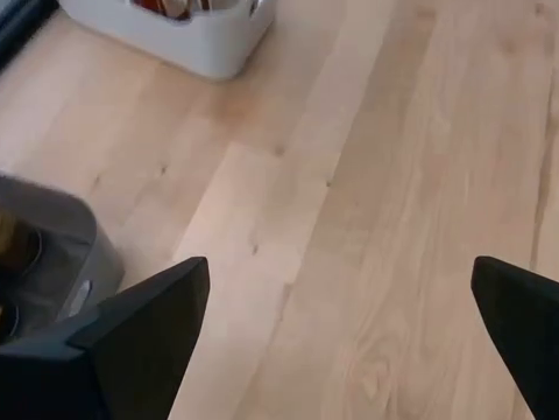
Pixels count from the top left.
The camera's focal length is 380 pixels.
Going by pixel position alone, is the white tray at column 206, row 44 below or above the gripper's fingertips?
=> above
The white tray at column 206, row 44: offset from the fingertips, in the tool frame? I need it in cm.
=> 9.0 to the left, then 8.0 up, then 23.7 forward
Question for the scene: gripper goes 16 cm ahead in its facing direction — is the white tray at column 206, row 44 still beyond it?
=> yes
